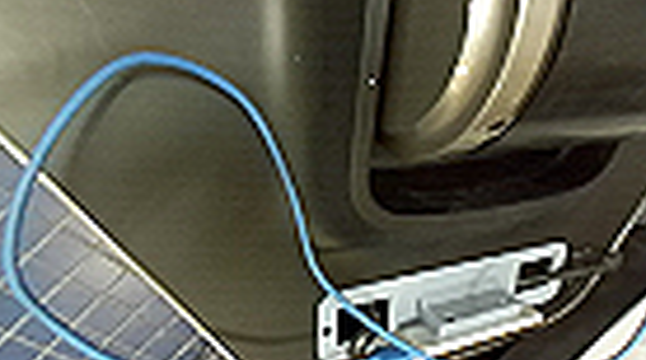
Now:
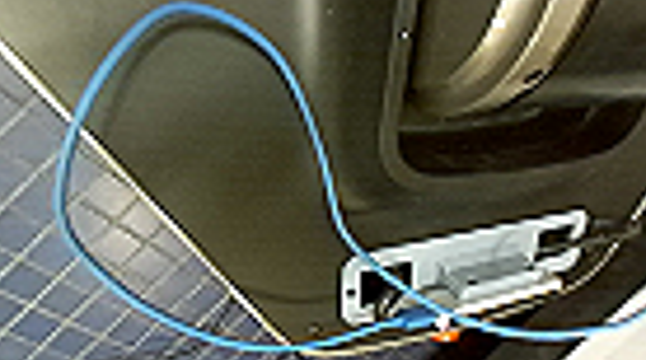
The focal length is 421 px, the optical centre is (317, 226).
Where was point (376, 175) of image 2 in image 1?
[349, 214]
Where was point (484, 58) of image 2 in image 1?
[451, 104]
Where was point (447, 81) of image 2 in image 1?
[414, 127]
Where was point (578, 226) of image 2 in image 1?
[557, 259]
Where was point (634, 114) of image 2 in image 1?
[606, 154]
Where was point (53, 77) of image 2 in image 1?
[12, 124]
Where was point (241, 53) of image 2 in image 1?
[208, 97]
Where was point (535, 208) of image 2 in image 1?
[515, 240]
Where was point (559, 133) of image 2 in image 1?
[535, 167]
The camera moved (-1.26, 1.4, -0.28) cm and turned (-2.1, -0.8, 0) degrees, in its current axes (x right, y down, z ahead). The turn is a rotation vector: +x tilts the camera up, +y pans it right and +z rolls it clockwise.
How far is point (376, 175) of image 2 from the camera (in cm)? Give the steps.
Match in image 1: (349, 214)
Lens distortion: small
With the camera's turn undone = (349, 214) rotated by (2.1, 0.8, 0) degrees = (355, 199)
Shift in y = 199 − 175 = 24 px
Pixels from centre = 199 − 226 = -27 px
Depth = (focal length × move down − pixels from centre × move ahead) / shift = (421 × 1.4 − (-27) × (-0.28)) / 24 = (589.4 − 7.56) / 24 = 581.84 / 24 = 24.2 cm
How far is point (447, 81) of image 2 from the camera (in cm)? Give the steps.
Match in image 1: (414, 127)
Lens distortion: small
With the camera's turn undone = (414, 127) rotated by (2.1, 0.8, 0) degrees = (421, 110)
Shift in y = 110 − 81 = 29 px
Pixels from centre = 110 − 226 = -116 px
Depth = (focal length × move down − pixels from centre × move ahead) / shift = (421 × 1.4 − (-116) × (-0.28)) / 29 = (589.4 − 32.48) / 29 = 556.92 / 29 = 19.2 cm
